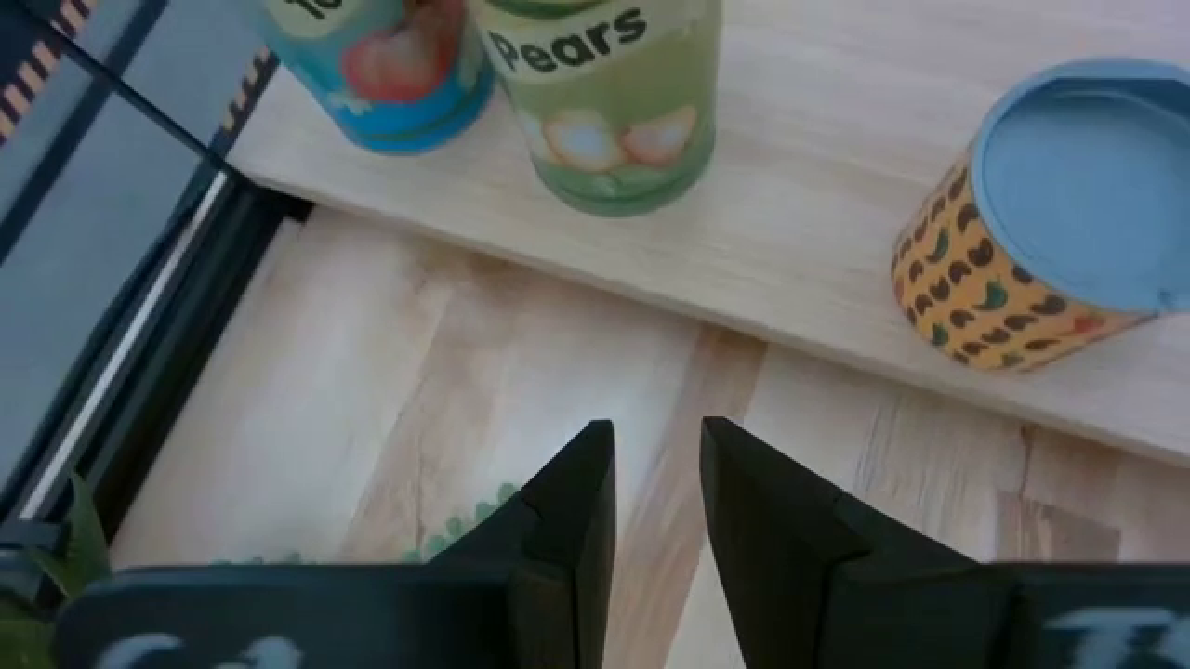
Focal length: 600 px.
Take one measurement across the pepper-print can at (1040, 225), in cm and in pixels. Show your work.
True size ≈ 7.4 cm
Edge pixels: (1040, 75), (1040, 365)
Size in the image = 365 − 75 = 290 px
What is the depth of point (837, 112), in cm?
21.2
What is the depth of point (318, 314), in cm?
26.6
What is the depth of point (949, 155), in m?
0.20
